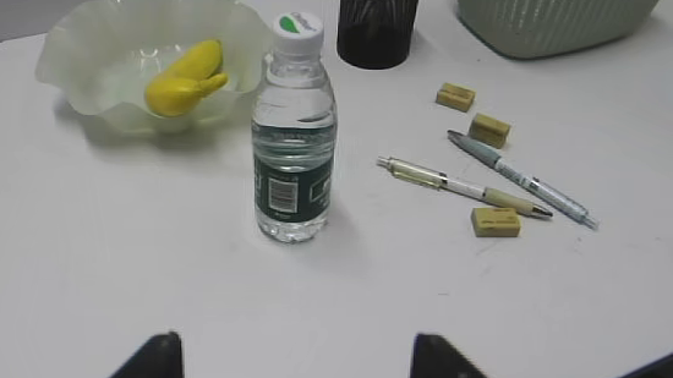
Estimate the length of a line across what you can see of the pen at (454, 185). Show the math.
True span ≈ 14.6 cm
Edges: (376, 162), (551, 215)
Span in the image = √((551 - 376)² + (215 - 162)²) = 183 px
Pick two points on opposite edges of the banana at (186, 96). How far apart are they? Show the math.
True span ≈ 2.7 cm
Edges: (185, 77), (187, 111)
Span in the image = √((187 - 185)² + (111 - 77)²) = 34 px
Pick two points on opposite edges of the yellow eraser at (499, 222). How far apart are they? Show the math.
True span ≈ 3.5 cm
Edges: (472, 222), (519, 222)
Span in the image = 519 - 472 = 47 px
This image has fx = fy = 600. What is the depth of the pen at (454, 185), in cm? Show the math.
Distance = focal length × true span / span in the image = 600 × 14.6 / 183 = 47.9 cm
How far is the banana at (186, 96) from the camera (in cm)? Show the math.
Distance = focal length × true span / span in the image = 600 × 2.7 / 34 = 47.6 cm
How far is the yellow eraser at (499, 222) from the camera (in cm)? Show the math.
Distance = focal length × true span / span in the image = 600 × 3.5 / 47 = 44.7 cm
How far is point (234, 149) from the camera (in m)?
0.539
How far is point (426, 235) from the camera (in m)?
0.472
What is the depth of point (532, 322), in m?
0.420
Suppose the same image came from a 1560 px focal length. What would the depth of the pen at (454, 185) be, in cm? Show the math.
Distance = focal length × true span / span in the image = 1560 × 14.6 / 183 = 124.5 cm
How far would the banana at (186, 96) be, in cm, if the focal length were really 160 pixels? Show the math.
Distance = focal length × true span / span in the image = 160 × 2.7 / 34 = 12.7 cm
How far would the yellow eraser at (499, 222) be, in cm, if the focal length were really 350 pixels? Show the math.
Distance = focal length × true span / span in the image = 350 × 3.5 / 47 = 26.1 cm
